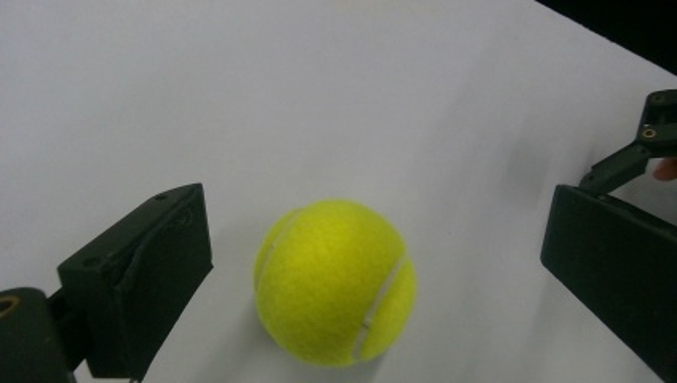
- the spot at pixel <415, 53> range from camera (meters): 0.265
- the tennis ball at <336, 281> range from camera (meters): 0.114
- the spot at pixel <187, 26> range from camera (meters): 0.232
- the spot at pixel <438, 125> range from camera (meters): 0.239
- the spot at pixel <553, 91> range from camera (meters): 0.277
